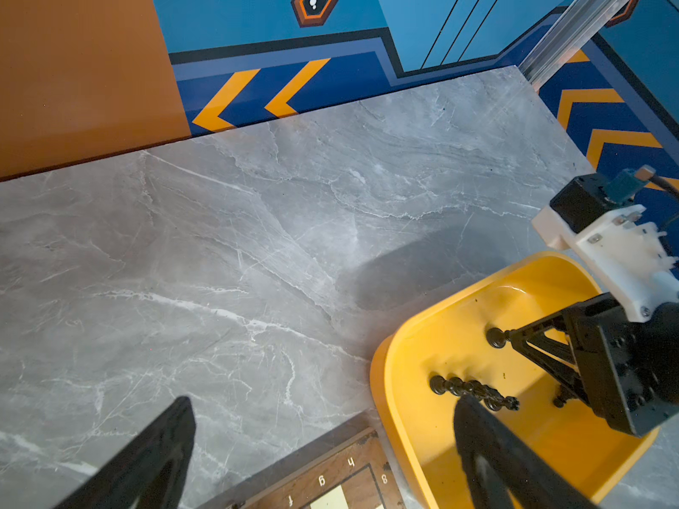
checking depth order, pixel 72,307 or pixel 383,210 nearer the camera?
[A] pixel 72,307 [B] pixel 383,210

A

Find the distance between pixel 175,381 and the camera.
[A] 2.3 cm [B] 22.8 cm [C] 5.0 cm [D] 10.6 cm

B

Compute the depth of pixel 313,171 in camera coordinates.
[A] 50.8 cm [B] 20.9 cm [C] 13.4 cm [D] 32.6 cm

D

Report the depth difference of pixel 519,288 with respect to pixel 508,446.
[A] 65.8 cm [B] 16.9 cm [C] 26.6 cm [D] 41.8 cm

C

